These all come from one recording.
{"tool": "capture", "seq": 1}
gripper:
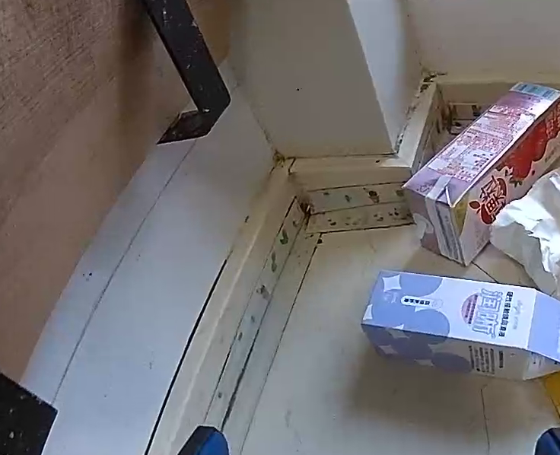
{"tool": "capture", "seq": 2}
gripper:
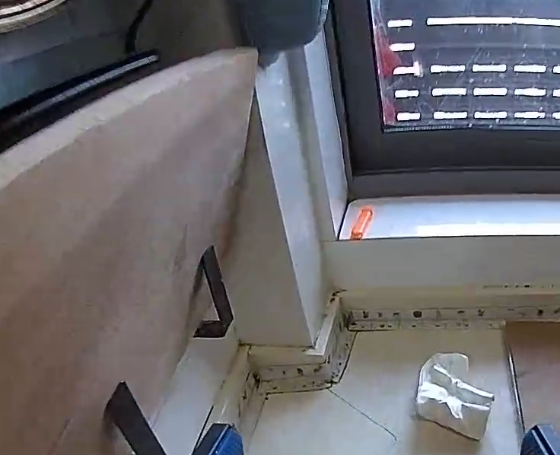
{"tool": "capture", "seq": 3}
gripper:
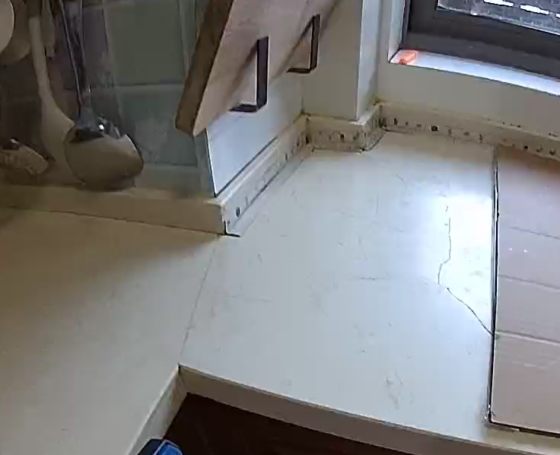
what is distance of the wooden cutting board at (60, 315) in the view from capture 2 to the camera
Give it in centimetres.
17.6 cm
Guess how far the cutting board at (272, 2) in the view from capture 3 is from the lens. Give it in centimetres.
40.5 cm
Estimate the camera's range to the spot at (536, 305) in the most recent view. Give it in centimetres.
40.1 cm
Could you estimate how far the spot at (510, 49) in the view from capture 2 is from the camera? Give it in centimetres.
54.2 cm
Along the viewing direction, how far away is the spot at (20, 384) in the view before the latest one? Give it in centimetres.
15.1 cm
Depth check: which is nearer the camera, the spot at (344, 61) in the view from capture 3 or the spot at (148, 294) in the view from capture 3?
the spot at (148, 294) in the view from capture 3
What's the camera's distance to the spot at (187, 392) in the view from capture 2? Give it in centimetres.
41.3 cm
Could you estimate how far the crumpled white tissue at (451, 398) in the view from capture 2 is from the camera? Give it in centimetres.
41.1 cm
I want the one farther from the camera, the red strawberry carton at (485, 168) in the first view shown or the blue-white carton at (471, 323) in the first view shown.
the red strawberry carton
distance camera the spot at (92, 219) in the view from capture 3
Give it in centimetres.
60.1 cm
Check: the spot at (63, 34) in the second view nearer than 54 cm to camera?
yep
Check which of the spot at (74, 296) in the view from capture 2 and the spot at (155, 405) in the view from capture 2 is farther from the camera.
the spot at (155, 405) in the view from capture 2
